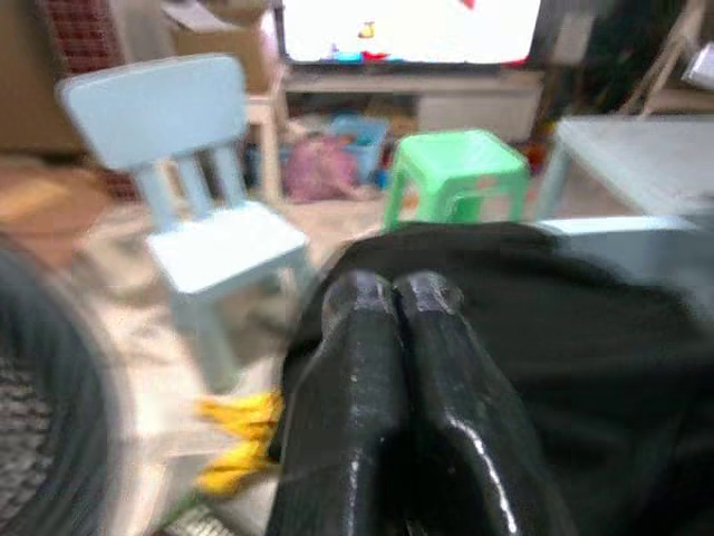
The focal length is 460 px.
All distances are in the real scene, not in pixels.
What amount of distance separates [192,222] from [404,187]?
534 mm

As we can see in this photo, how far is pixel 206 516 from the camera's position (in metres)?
0.681

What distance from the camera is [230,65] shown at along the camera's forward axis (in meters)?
0.981

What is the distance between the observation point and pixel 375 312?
0.077 meters

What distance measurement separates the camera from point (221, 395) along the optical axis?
1027 millimetres

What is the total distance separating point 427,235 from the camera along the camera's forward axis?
15.11 inches

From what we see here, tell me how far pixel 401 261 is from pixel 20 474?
10.10 inches

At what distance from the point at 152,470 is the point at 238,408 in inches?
7.68

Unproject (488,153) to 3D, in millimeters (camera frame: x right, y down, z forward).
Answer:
(306, -283, 1092)

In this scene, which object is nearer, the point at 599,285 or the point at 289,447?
the point at 289,447

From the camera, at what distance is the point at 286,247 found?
0.983 metres

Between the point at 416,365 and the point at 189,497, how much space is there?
0.782m

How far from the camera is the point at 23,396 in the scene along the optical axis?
194 mm

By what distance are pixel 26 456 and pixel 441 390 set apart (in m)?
0.221

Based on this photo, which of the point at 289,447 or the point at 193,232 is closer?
the point at 289,447

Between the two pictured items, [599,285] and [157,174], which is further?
[157,174]

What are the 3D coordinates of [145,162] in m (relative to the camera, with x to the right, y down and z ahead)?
(-0.463, -0.232, 0.962)

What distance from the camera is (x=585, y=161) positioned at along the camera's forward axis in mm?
1069

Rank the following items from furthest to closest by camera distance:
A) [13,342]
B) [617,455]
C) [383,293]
1. [617,455]
2. [13,342]
3. [383,293]

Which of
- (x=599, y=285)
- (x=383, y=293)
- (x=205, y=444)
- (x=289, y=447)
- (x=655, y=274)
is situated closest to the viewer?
(x=289, y=447)

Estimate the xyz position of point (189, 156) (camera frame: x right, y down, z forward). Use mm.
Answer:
(-393, -258, 1023)

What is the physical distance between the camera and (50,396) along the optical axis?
0.650 feet

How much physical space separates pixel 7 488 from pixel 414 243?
0.288 meters
